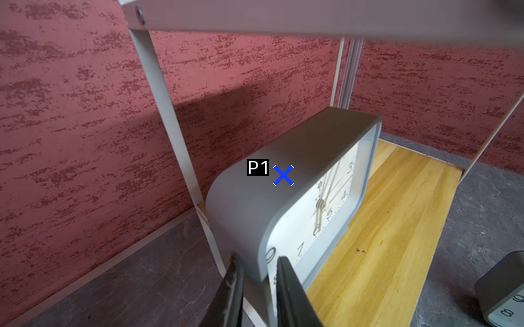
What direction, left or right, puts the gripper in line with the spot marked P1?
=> right
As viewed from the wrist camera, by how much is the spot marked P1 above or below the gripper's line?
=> up by 0.040 m
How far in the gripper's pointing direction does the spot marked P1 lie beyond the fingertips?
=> about 0.019 m
